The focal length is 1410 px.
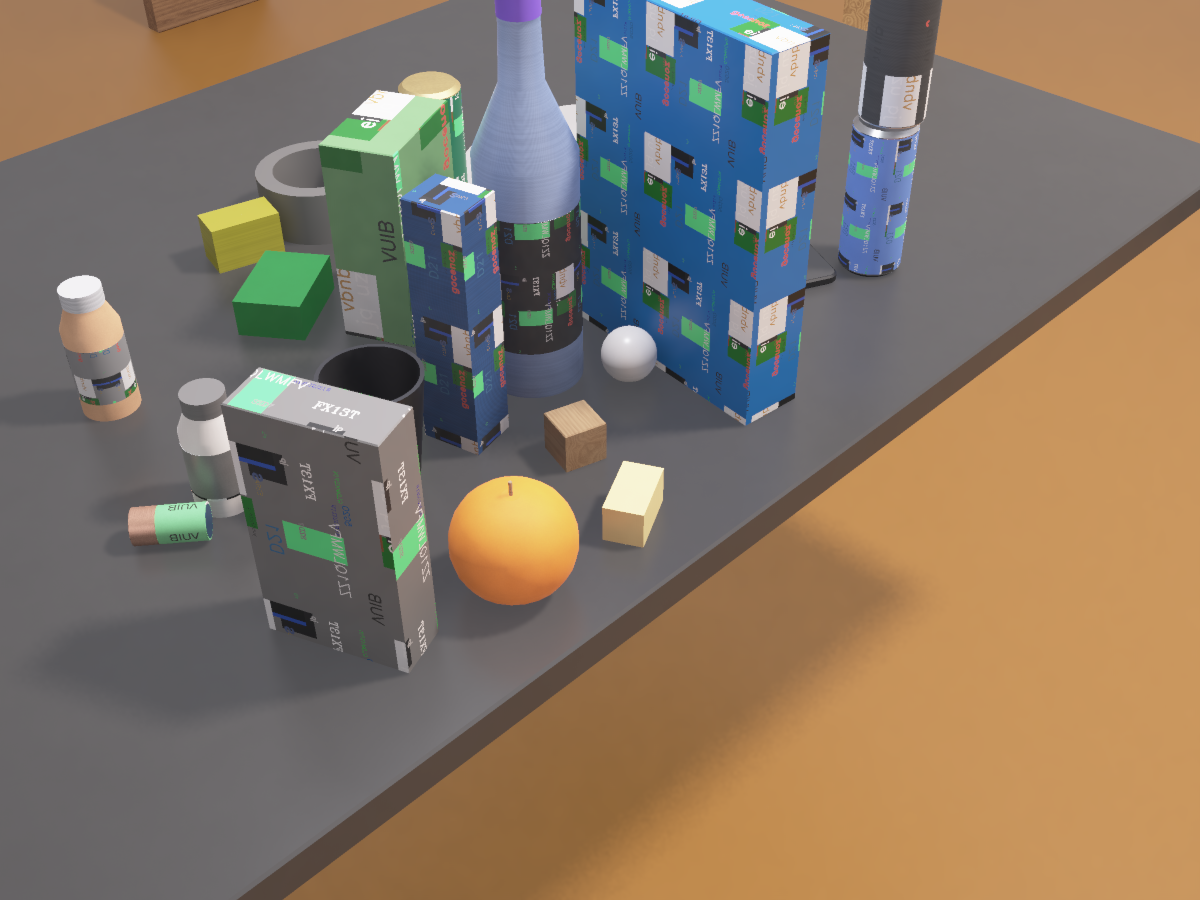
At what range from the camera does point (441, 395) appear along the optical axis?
998 mm

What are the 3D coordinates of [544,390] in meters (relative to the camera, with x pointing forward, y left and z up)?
(1.064, 0.042, 0.045)

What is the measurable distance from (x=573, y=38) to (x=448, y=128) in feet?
1.798

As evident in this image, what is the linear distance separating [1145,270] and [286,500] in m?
2.048

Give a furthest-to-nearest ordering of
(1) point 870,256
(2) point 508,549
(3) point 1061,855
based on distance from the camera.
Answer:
(3) point 1061,855, (1) point 870,256, (2) point 508,549

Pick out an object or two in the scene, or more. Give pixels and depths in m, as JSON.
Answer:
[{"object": "box", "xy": [335, 515], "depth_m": 0.789}, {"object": "block", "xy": [632, 504], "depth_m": 0.928}]

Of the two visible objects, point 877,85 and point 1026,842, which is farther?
point 1026,842

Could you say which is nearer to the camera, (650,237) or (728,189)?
(728,189)

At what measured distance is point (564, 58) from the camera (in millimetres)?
1553

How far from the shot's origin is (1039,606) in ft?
6.016

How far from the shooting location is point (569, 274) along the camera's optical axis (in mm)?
1015

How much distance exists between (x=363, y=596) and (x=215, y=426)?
0.182m

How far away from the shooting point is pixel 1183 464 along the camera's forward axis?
2056 mm

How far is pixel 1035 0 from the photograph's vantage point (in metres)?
3.438

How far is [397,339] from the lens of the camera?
1120mm

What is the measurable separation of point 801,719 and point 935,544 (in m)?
0.375

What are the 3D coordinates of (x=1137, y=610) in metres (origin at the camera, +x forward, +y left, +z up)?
(1.826, -0.695, -0.208)

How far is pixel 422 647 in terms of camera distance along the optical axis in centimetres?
86.0
